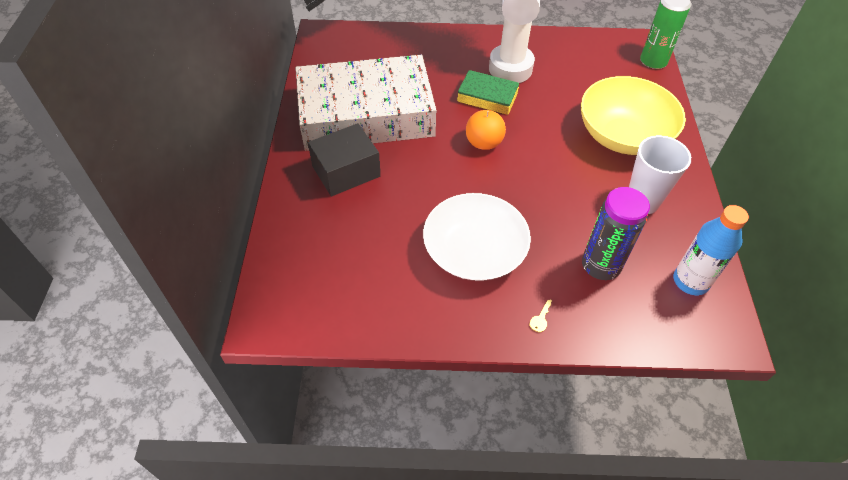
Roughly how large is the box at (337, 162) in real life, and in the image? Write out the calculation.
True size ≈ 10.2 cm
Endpoints: (315, 171), (374, 147)
Apparent size = √((374 - 315)² + (171 - 147)²) = 64 px
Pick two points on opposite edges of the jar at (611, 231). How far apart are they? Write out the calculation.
True size ≈ 5.8 cm
Endpoints: (595, 223), (634, 243)
Apparent size = √((634 - 595)² + (243 - 223)²) = 44 px
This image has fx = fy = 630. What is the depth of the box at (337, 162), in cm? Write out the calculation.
Depth = focal length × true size / apparent size = 630 × 10.2 / 64 = 100.4 cm
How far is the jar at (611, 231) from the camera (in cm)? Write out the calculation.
Depth = focal length × true size / apparent size = 630 × 5.8 / 44 = 83.0 cm
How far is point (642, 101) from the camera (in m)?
1.117
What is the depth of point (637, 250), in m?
0.956
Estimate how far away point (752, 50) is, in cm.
224.6
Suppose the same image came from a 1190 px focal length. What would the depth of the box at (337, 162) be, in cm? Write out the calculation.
Depth = focal length × true size / apparent size = 1190 × 10.2 / 64 = 189.7 cm
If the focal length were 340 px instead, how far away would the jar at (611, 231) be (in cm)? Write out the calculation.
Depth = focal length × true size / apparent size = 340 × 5.8 / 44 = 44.8 cm
